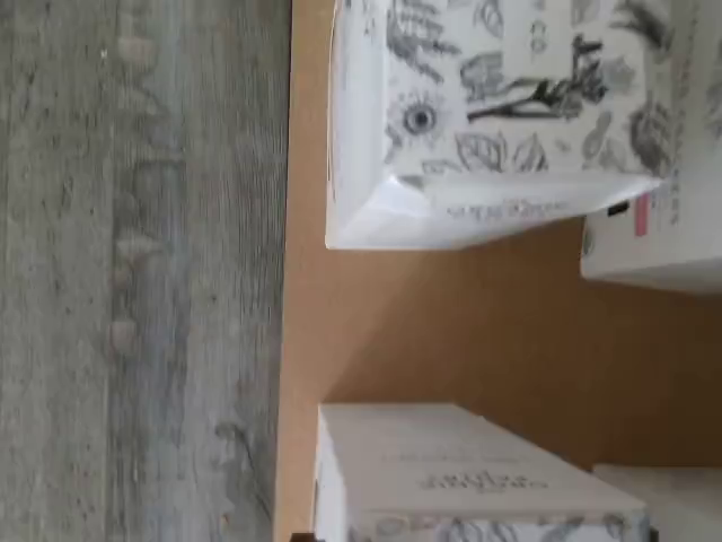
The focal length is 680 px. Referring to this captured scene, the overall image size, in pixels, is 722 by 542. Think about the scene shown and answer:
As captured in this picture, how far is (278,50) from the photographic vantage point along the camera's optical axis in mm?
393

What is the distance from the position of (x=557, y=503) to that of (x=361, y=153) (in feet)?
0.321

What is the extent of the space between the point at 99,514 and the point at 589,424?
261mm

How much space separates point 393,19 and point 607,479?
0.800ft

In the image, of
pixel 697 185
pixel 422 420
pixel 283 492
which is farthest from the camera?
pixel 283 492

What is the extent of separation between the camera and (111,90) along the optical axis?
37.7 cm

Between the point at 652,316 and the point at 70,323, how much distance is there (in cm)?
30.2

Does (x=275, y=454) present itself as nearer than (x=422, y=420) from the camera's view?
No

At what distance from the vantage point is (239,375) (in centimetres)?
38.3

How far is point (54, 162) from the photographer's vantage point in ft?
1.218

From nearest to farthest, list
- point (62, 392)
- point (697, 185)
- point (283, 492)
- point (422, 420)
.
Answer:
point (697, 185) → point (422, 420) → point (283, 492) → point (62, 392)

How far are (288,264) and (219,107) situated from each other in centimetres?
12.2

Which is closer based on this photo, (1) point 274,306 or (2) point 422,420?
(2) point 422,420

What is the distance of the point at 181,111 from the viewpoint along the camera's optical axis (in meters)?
0.383

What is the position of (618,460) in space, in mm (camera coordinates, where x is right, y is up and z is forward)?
(119, -85, 329)

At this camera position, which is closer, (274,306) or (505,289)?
(505,289)

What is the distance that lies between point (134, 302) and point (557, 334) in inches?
8.88

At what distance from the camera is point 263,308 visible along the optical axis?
38.7 cm

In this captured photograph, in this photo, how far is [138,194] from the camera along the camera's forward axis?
0.378 m

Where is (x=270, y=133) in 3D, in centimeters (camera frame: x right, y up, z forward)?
(-5.8, 8.6, 39.0)

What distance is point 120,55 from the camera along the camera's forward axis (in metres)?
0.379

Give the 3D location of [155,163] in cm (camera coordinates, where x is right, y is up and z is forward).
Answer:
(-12.0, 6.7, 38.0)

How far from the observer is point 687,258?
0.792 ft
